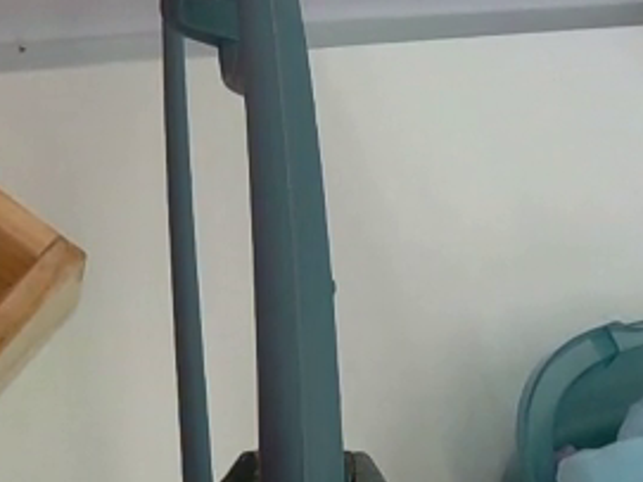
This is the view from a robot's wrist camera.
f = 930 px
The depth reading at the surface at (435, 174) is 0.593 m.
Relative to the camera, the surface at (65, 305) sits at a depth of 0.445 m.
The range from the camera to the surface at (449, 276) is 0.554 m.
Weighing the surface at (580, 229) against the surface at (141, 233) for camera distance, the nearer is the surface at (141, 233).
